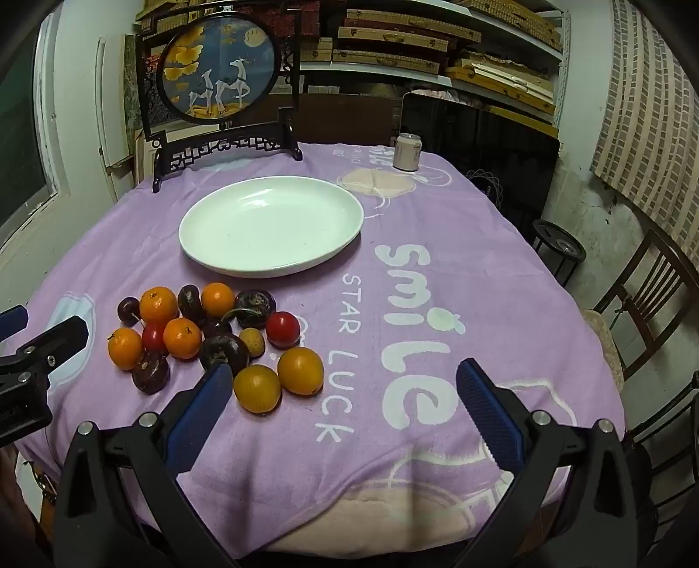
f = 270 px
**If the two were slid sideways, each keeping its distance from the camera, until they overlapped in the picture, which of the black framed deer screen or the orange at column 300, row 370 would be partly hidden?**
The black framed deer screen

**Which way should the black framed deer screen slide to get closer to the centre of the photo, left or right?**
Right

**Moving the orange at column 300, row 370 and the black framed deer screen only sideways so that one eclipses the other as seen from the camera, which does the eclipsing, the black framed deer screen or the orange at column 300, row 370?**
The orange

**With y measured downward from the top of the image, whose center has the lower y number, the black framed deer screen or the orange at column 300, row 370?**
The black framed deer screen

